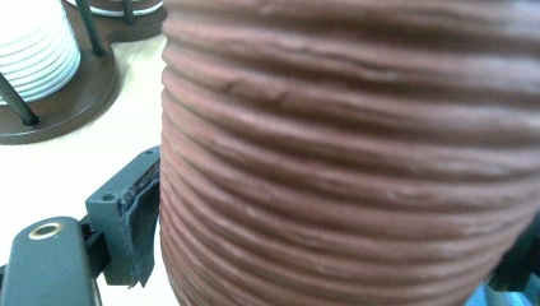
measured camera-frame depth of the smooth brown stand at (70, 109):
172 millimeters.
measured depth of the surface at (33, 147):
167 millimeters.
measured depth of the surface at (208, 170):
50 millimeters.
